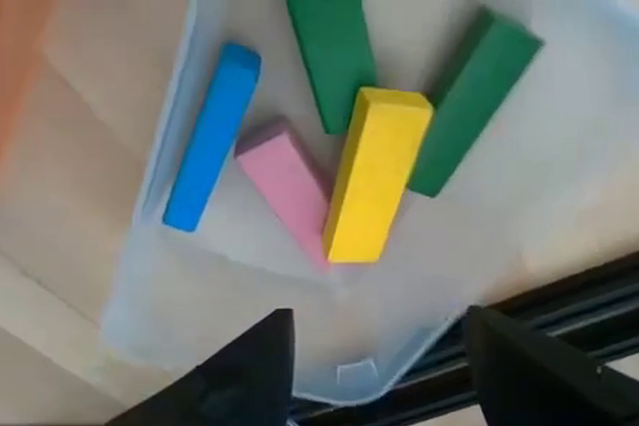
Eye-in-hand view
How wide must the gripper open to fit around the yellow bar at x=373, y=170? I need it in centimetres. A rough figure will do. About 3 cm.
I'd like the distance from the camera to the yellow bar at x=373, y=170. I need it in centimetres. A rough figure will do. Roughly 18 cm from the viewpoint.
